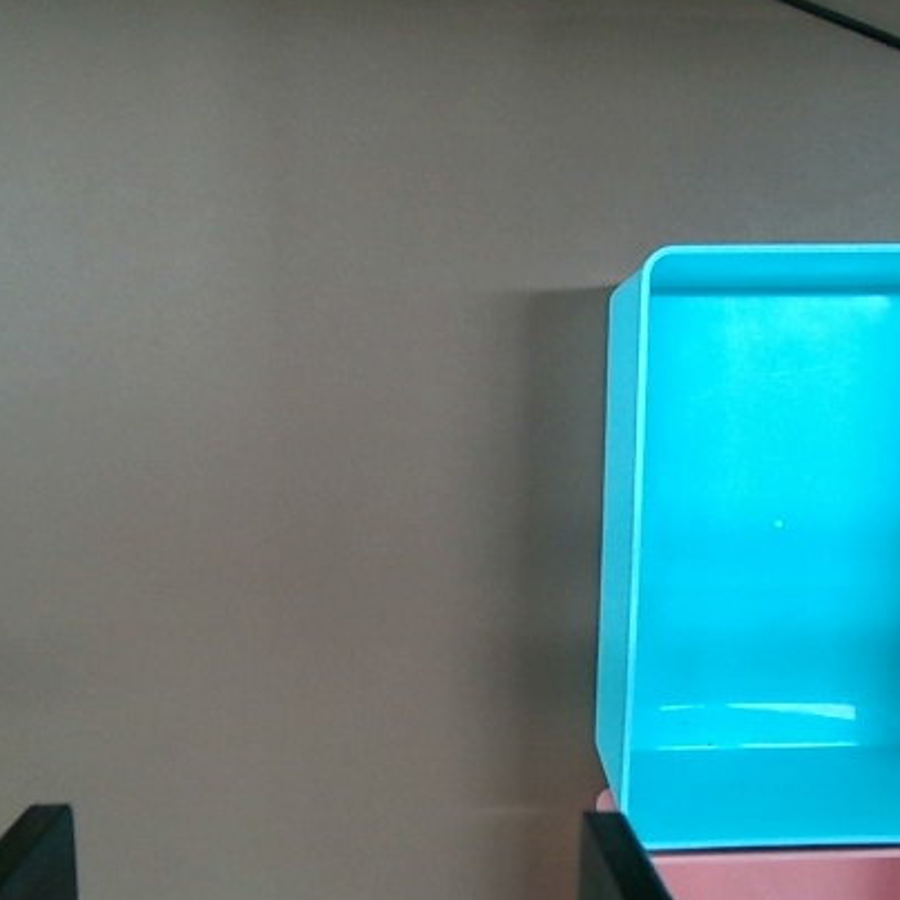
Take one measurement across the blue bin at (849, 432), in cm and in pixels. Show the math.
Real span ≈ 31.7 cm
Edge pixels: (848, 246), (848, 843)
Apparent span = 843 − 246 = 597 px
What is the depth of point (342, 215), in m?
0.503
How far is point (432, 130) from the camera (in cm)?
49.5
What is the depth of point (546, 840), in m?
0.578
